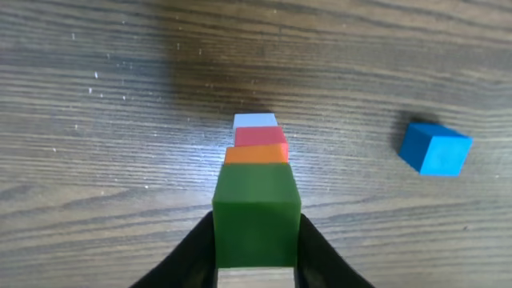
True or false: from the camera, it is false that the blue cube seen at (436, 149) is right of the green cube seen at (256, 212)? false
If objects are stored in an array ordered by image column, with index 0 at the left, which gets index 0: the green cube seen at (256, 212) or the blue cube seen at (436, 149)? the green cube
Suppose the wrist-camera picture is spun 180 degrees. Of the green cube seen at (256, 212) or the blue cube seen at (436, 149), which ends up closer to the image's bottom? the blue cube
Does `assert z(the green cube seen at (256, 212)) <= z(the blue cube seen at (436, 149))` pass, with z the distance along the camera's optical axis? yes
